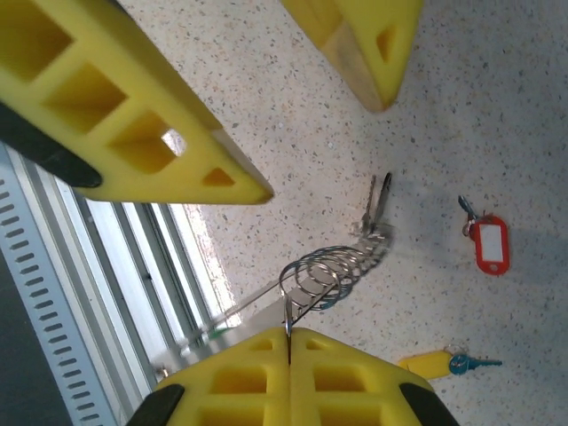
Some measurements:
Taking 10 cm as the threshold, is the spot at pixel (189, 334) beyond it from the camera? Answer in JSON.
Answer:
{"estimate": true}
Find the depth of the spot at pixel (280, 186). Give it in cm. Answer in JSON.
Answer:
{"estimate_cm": 27.5}
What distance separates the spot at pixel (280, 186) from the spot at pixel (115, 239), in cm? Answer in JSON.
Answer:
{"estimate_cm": 14.6}
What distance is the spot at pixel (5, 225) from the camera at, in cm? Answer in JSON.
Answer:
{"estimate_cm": 29.6}
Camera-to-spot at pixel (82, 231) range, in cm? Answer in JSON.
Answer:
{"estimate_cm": 29.2}
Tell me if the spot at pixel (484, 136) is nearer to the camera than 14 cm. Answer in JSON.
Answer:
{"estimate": false}
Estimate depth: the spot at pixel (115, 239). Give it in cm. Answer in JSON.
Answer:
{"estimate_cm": 29.1}
